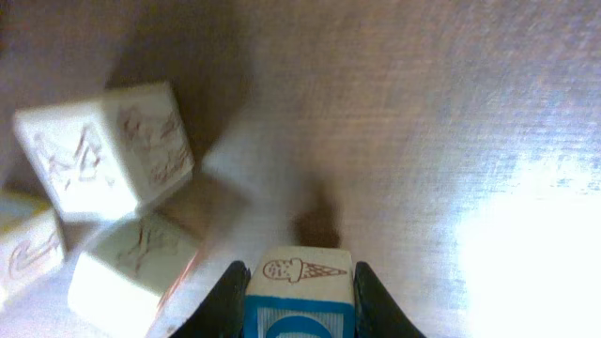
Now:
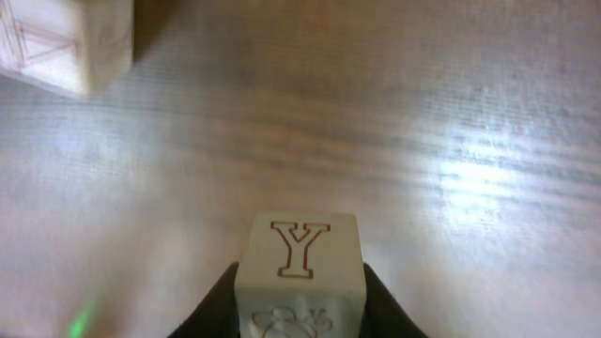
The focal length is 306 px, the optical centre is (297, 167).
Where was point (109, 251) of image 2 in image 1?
out of view
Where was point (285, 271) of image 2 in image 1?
moved
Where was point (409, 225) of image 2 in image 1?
out of view
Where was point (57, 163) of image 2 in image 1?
[33, 323]
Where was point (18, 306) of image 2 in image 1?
out of view
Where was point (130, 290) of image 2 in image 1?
out of view
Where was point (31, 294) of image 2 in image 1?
out of view
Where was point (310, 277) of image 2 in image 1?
moved
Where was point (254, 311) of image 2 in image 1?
moved
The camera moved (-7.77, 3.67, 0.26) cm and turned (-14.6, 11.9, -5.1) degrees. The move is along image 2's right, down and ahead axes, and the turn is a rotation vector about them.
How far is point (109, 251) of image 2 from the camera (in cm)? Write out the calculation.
Match in image 1: out of view, so can't triangulate
Depth ≈ 21.0 cm
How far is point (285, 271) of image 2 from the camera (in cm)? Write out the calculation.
Match in image 1: it moved, so can't triangulate
Depth ≈ 7.6 cm
